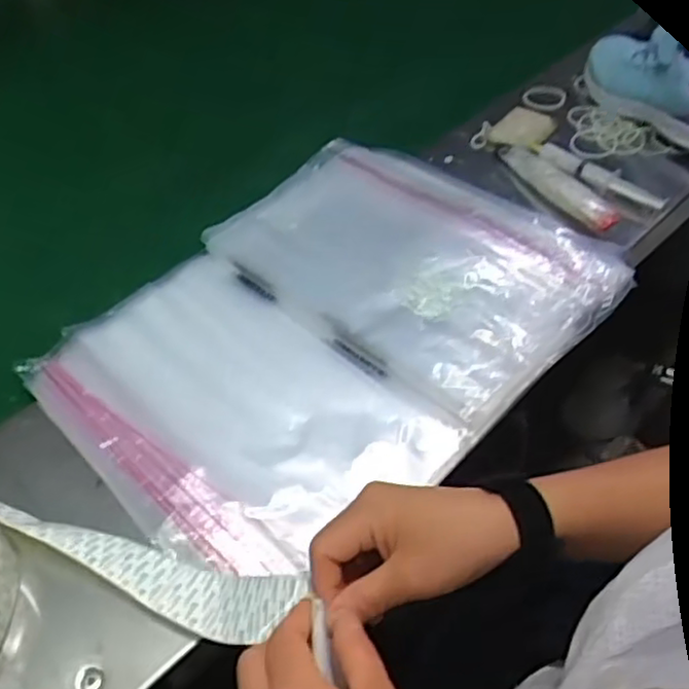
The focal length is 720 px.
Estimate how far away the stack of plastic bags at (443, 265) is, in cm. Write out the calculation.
Edge pixels: (202, 237), (632, 284)
Actual size ≈ 37.6 cm
Size in pixels = √((632 − 202)² + (284 − 237)²) = 433 px
Distance from the camera = focal length × actual size / size in pixels = 720 × 37.6 / 433 = 62.5 cm
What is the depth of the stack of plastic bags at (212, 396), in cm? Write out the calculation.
Edge pixels: (97, 319), (302, 572)
Actual size ≈ 24.6 cm
Size in pixels = √((302 − 97)² + (572 − 319)²) = 326 px
Distance from the camera = focal length × actual size / size in pixels = 720 × 24.6 / 326 = 54.3 cm
